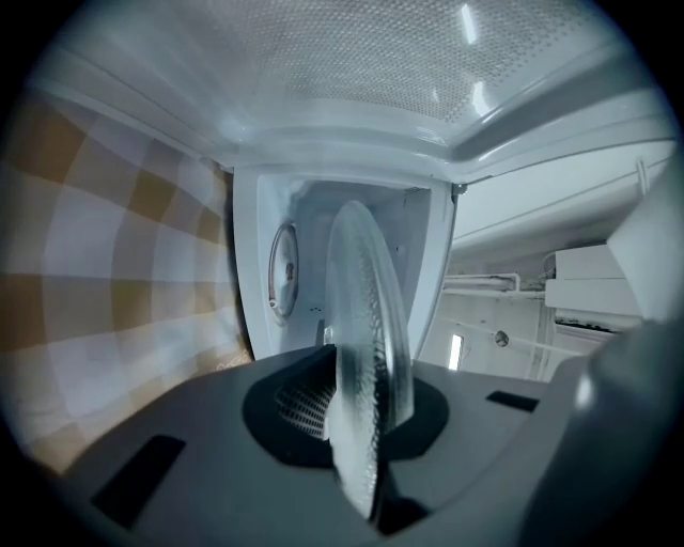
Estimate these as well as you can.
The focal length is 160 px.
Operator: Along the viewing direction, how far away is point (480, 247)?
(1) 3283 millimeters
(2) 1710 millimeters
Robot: 2
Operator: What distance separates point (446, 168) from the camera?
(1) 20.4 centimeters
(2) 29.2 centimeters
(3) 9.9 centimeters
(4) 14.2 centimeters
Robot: 3
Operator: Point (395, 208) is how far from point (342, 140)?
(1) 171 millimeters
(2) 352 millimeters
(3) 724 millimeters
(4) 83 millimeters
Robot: 1
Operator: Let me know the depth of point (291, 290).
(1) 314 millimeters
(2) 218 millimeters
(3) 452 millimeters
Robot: 1
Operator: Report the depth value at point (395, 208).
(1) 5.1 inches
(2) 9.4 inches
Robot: 2
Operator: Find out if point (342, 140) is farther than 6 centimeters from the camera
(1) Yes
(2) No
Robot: 1
